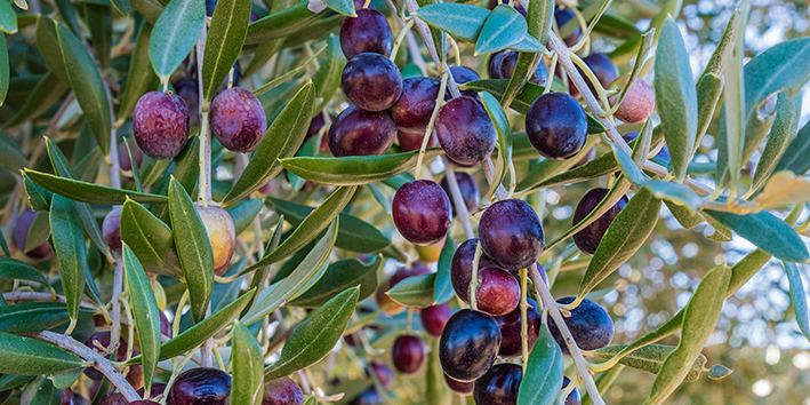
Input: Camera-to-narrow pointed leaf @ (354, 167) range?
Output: Its depth is about 30.7 centimetres.
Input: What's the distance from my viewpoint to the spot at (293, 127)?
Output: Estimated at 33.3 centimetres.
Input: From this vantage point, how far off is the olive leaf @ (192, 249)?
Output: Estimated at 31.4 centimetres.
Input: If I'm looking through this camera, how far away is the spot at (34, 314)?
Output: It's about 36.1 centimetres away.
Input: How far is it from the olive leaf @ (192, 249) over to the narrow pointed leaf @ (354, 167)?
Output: Around 5.6 centimetres.
